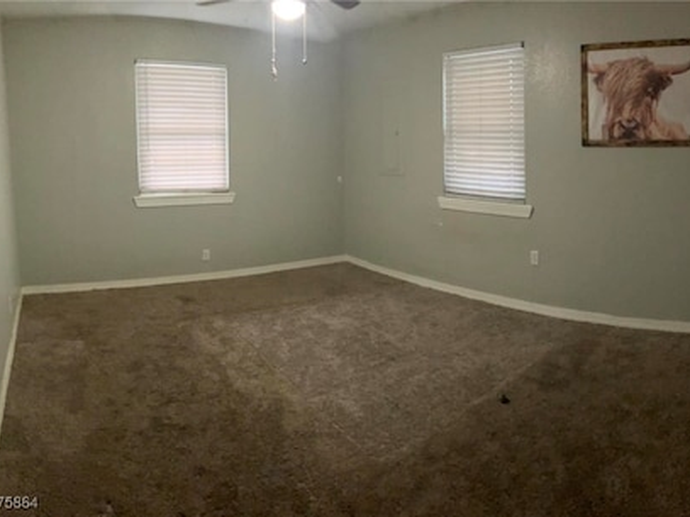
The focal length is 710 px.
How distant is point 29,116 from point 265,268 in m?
2.38

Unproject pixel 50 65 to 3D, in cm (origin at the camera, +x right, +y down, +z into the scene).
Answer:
(-234, -154, 583)

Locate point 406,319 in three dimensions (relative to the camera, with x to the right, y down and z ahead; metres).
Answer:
(0.43, 0.43, 5.01)

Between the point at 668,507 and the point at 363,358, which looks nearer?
the point at 668,507

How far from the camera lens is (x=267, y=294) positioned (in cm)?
591

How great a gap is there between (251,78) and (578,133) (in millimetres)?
3137

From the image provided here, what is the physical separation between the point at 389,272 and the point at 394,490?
4077 mm

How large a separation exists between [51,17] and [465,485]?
4.97 metres

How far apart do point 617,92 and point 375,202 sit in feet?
8.85

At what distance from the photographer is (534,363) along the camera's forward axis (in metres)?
3.96

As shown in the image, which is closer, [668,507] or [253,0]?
[668,507]

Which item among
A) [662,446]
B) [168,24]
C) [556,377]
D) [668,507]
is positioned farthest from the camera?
[168,24]

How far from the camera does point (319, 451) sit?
9.67ft

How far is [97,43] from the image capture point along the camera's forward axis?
594cm

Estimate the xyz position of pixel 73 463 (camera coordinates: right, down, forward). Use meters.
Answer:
(-1.07, 0.81, 2.88)

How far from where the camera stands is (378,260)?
22.2 feet

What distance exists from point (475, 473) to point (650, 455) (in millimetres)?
731

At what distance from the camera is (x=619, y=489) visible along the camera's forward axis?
8.39 ft

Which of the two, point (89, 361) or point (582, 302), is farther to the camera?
point (582, 302)

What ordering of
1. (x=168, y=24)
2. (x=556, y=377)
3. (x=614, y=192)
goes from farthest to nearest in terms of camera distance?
(x=168, y=24)
(x=614, y=192)
(x=556, y=377)

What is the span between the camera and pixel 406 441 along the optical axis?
119 inches

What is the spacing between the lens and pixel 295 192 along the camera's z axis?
697 centimetres

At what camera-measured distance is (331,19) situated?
240 inches
